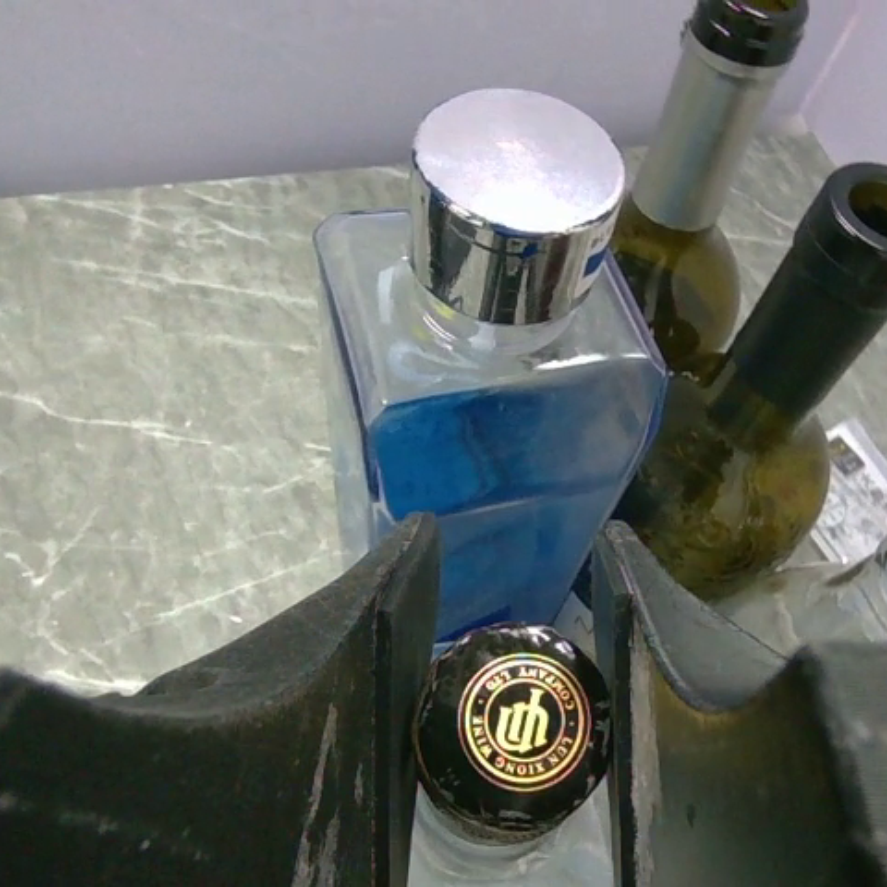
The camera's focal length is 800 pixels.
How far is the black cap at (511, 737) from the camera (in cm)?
10.6
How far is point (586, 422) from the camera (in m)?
0.16
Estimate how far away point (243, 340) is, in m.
0.47
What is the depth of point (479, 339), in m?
0.14
